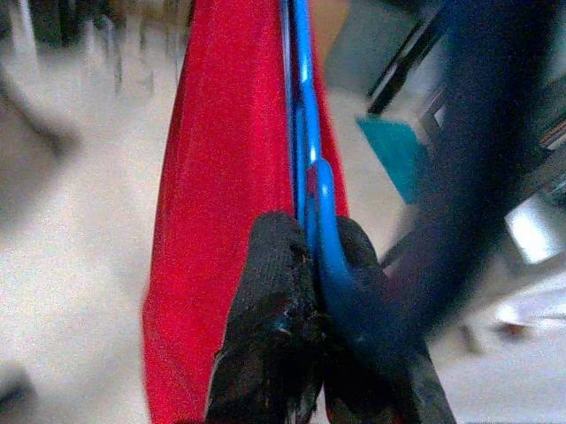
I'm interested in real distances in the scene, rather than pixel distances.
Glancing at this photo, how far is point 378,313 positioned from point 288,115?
0.212ft

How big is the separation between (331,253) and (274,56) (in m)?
0.074

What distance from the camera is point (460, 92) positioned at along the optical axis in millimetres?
64

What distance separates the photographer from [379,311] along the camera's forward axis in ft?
0.230

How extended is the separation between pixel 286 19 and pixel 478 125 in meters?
0.077

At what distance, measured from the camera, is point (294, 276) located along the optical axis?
0.066 m

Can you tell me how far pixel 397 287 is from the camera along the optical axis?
0.071m

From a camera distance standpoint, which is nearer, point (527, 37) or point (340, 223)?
point (527, 37)

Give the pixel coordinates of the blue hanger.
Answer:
(305, 132)

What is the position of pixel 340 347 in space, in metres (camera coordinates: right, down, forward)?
(0.011, 0.027, 0.067)

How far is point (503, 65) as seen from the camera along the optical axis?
0.201 ft

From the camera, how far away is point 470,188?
0.213 feet

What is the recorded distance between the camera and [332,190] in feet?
0.282

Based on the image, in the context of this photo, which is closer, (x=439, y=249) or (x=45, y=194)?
(x=439, y=249)

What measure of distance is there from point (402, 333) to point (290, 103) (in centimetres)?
7.2

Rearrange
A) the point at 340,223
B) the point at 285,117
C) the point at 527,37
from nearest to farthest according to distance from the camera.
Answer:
the point at 527,37, the point at 340,223, the point at 285,117

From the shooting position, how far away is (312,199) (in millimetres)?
90

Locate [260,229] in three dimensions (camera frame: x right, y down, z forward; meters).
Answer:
(-0.005, 0.005, 0.077)
